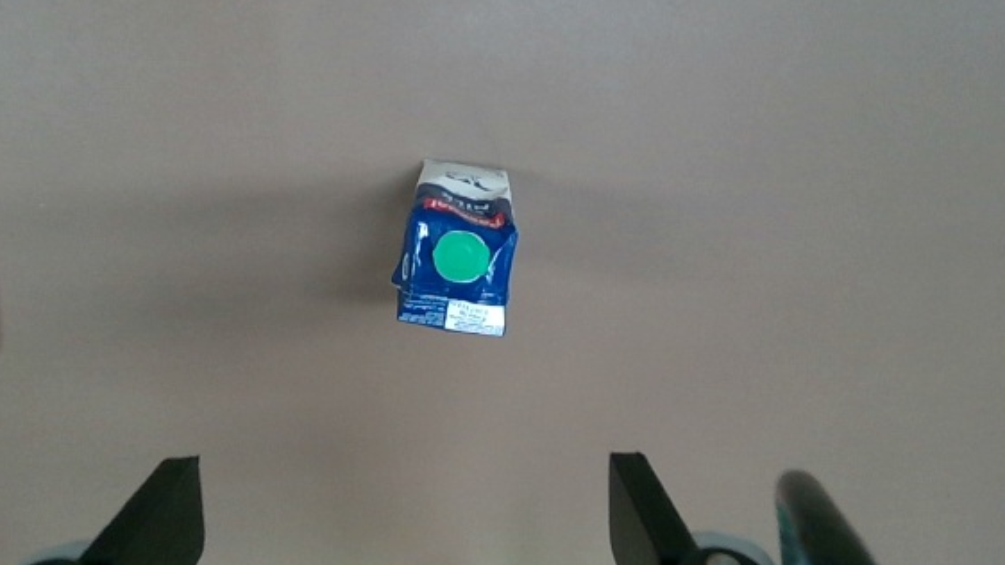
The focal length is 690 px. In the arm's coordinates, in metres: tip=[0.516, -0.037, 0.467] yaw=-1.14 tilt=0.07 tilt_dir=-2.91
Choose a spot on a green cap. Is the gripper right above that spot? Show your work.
Green cap: at (460, 256)
Going straight down, the gripper lands at: (435, 229)
Offset right in the image ≈ 0.016 m
Offset up in the image ≈ -0.015 m
Image right, in the arm's axes = (cos(yaw), sin(yaw)) = (cos(-1.14), sin(-1.14)) = (0.418, -0.909)
Image up, in the arm's axes = (-sin(yaw), cos(yaw)) = (0.909, 0.418)
Move = offset right * image right + offset up * image up = 0.016 * (0.418, -0.909) + (-0.015) * (0.909, 0.418) = (-0.007, -0.021) m
Goal = tip + move = (0.516, -0.037) + (-0.007, -0.021) = (0.509, -0.058) m
Distance to move = sqrt((-0.007)^2 + (-0.021)^2) = 0.022 m
Lined up (within 0.02 m)? 0.022 >= 0.02, so no
